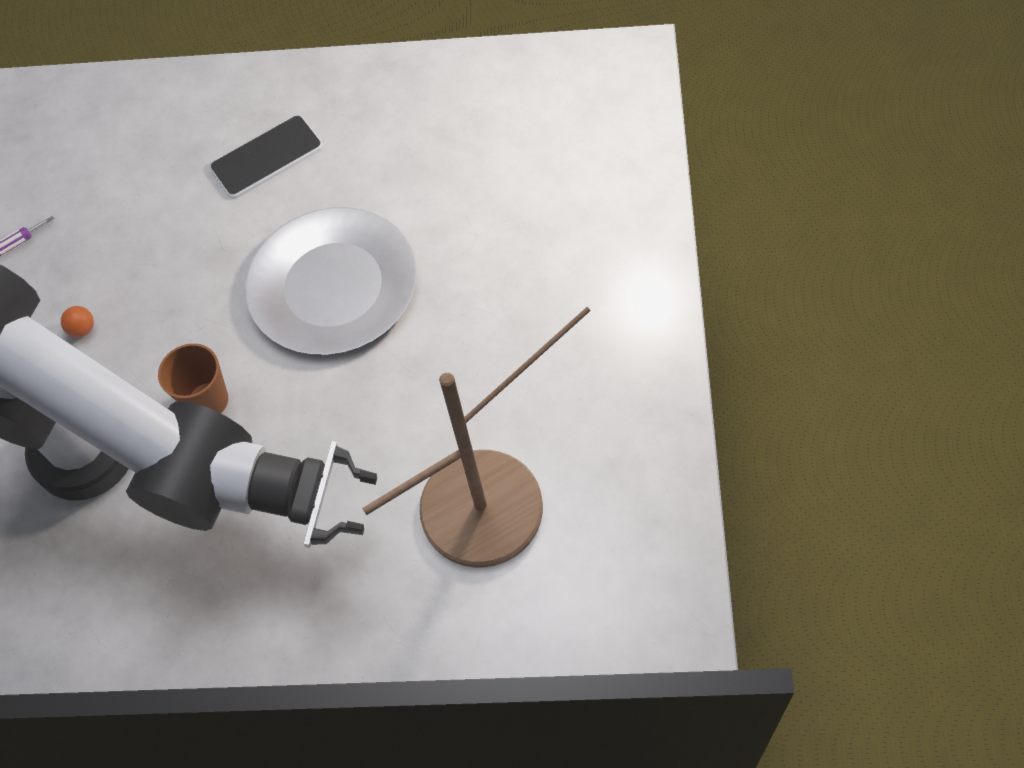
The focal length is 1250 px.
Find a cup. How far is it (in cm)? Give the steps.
Pixel: (194, 376)
Edge pixels: (160, 364), (224, 382)
Span in the image = sqrt((224 - 160)^2 + (382 - 364)^2) = 66 px
Physical span: about 8.0 cm
Distance = focal length * physical span / span in the image = 1250 * 8.0 / 66 = 151.5 cm
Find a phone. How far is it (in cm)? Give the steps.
Pixel: (266, 156)
Edge pixels: (219, 182), (312, 130)
Span in the image = sqrt((312 - 219)^2 + (182 - 130)^2) = 107 px
Physical span: about 14.4 cm
Distance = focal length * physical span / span in the image = 1250 * 14.4 / 107 = 168.2 cm
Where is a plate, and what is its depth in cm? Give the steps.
Pixel: (330, 280)
Edge pixels: (246, 280), (415, 280)
Span in the image = 415 - 246 = 169 px
Physical span: about 21.6 cm
Distance = focal length * physical span / span in the image = 1250 * 21.6 / 169 = 159.8 cm
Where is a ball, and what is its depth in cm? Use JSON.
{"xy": [77, 321], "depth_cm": 154.6}
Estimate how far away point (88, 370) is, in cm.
123.5
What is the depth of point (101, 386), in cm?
123.5
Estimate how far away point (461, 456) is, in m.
1.277
